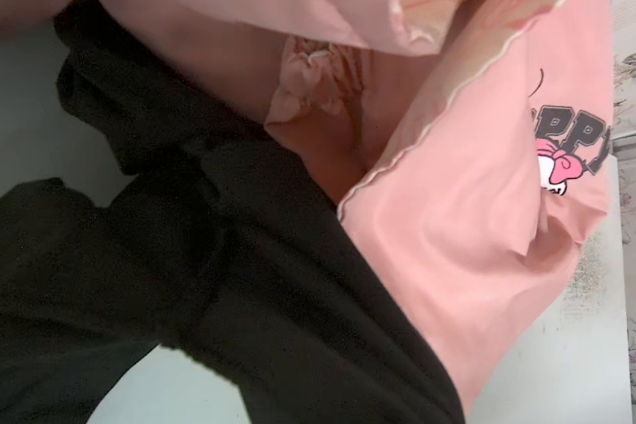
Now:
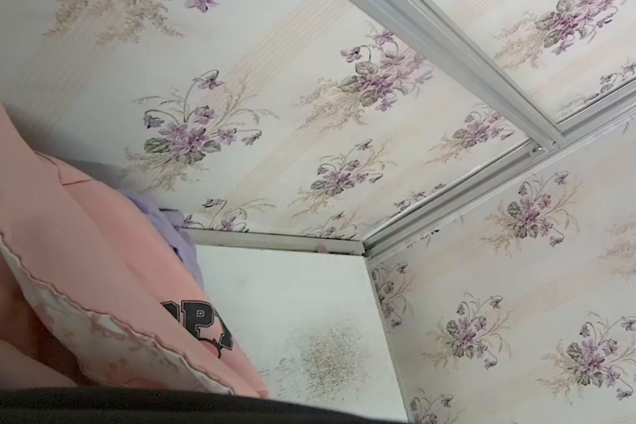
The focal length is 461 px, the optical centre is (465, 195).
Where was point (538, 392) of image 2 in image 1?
out of view
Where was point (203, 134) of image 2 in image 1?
out of view
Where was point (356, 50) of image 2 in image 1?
out of view
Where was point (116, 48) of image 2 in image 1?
out of view
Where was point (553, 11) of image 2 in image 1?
out of view
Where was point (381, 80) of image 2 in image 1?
out of view
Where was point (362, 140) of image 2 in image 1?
out of view
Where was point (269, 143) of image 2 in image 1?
out of view
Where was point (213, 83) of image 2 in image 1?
out of view
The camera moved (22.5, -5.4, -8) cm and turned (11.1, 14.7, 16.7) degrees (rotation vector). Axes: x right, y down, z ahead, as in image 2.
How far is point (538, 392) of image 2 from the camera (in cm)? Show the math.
Match in image 1: out of view, so can't triangulate
Estimated depth ≈ 73.9 cm
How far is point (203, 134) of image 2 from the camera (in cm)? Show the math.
Match in image 1: out of view, so can't triangulate
Estimated depth ≈ 47.4 cm
